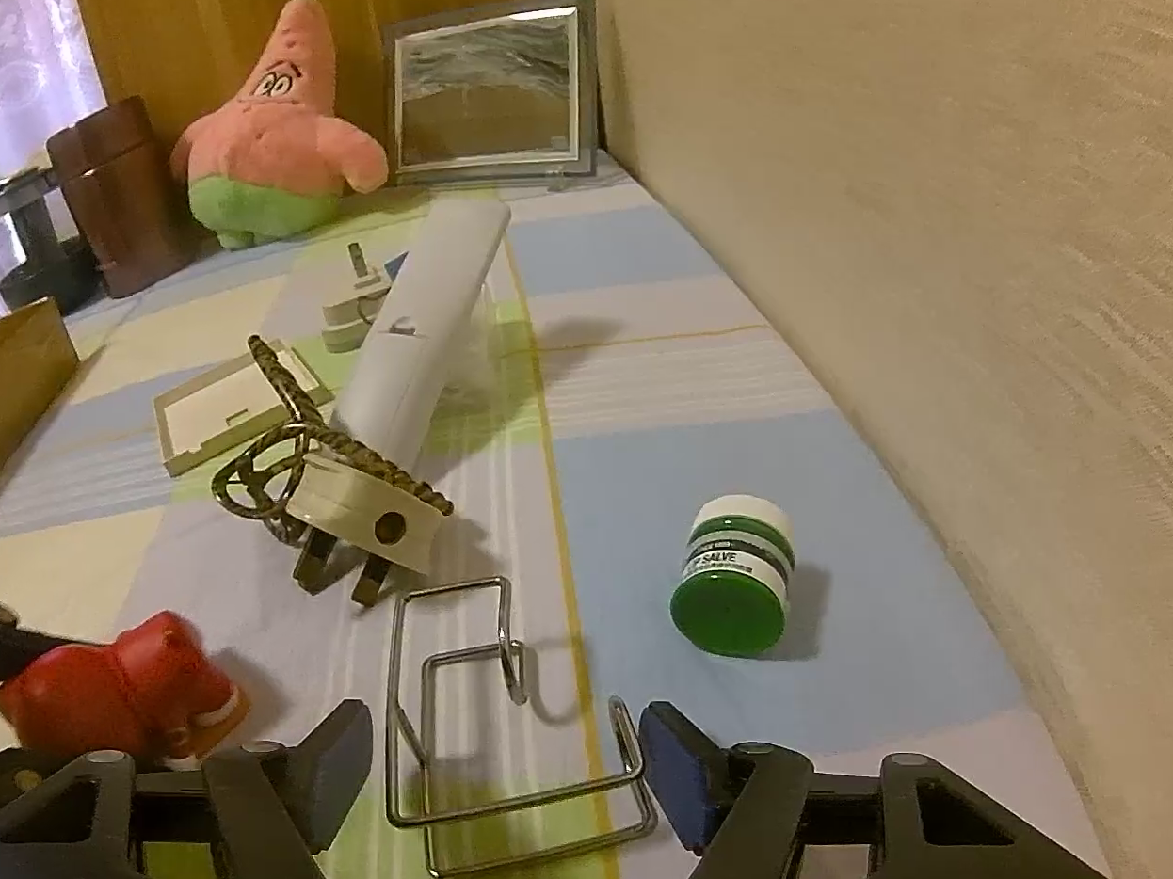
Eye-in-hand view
Operator: Is the flat white plate at x=225, y=413 to the left or right of the green salve jar in the image?
Robot: Left.
Operator: Toward the white tube, does the pink plush need to move up or down in the image?
Robot: Down.
Operator: If someone slid the green salve jar over to the white tube, would it travel up or down in the frame?
Robot: Up.
Operator: Taking the green salve jar as the fixed target, in which direction, right or left, must the white tube travel within the frame?
Robot: Right.
Operator: Compared to the pink plush, does the green salve jar lie to the left or the right in this wrist-camera image?
Robot: Right.
Operator: Is the green salve jar supposed to come closer to the camera or go farther from the camera to get to the flat white plate at x=225, y=413?
Robot: Farther.
Operator: In the wrist camera image, which vertical direction is the pink plush from the flat white plate at x=225, y=413? Reply with down or up.
Robot: Up.
